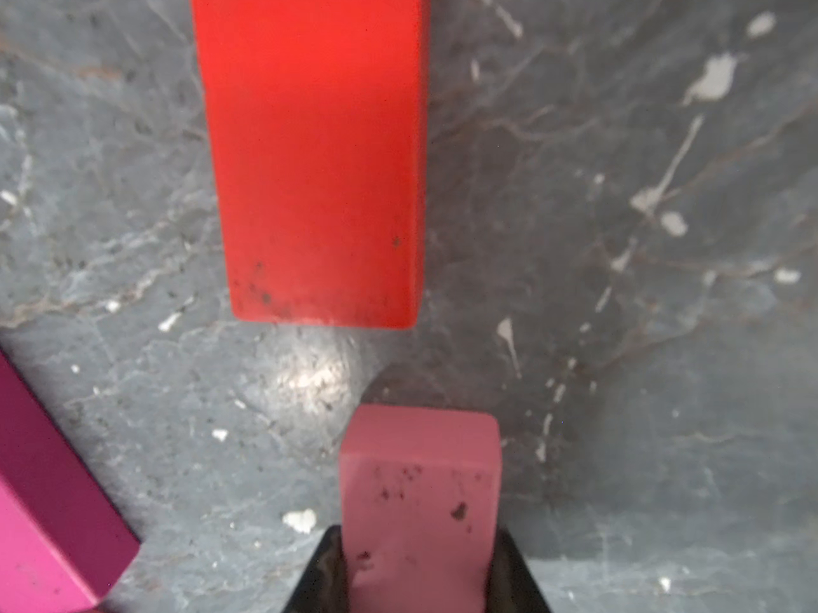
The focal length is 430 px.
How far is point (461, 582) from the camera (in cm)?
8.1
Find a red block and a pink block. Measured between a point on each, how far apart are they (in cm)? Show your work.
Red block: at (315, 120), depth ≈ 5.9 cm
Pink block: at (420, 461), depth ≈ 7.6 cm
Difference in the image plane ≈ 5.2 cm
Depth difference = 7.6 - 5.9 = 1.7 cm
Distance = √(difference in the image plane² + depth difference²) = √(5.2² + 1.7²) = 5.5 cm
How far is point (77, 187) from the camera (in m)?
0.08
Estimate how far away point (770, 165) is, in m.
0.07
